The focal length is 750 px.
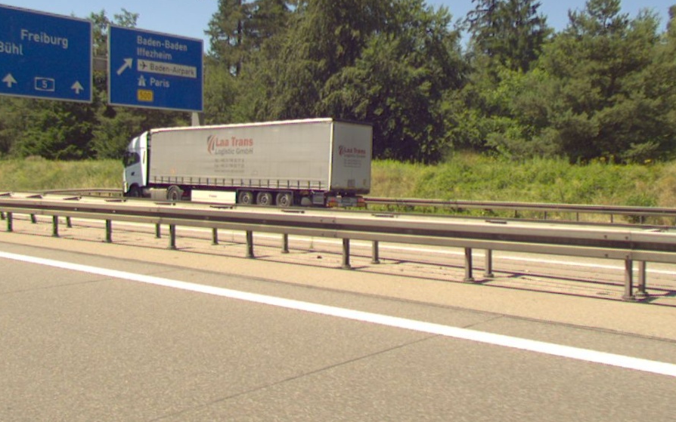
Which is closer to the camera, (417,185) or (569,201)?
(569,201)

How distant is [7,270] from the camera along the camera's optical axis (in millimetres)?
10746

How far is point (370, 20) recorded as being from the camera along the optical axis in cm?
6045

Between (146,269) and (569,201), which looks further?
(569,201)

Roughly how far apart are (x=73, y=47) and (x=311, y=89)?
21.7 meters

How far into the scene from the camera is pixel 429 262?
38.3ft

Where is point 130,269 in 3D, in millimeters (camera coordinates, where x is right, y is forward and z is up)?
(-2978, 10829, -801)

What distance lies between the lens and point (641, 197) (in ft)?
90.9

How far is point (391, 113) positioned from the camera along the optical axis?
188 ft

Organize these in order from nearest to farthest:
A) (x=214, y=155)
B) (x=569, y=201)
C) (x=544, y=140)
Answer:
(x=569, y=201), (x=214, y=155), (x=544, y=140)

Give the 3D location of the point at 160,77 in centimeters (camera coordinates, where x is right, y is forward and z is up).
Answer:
(-1061, 4454, 780)

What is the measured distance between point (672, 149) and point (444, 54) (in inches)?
1069

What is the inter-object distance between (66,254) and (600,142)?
1210 inches

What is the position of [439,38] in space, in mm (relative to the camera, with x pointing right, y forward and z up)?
(8227, 60533, 13607)

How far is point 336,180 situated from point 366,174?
4.95ft

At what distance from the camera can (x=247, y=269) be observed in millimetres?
10525

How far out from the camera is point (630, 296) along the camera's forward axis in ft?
27.3

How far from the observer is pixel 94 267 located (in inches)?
434

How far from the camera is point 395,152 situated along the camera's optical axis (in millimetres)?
31407

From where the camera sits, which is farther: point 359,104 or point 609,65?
point 359,104

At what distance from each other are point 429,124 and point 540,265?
48523mm

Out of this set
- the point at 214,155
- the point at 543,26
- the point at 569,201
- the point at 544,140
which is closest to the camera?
the point at 569,201

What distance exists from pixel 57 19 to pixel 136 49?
4973mm
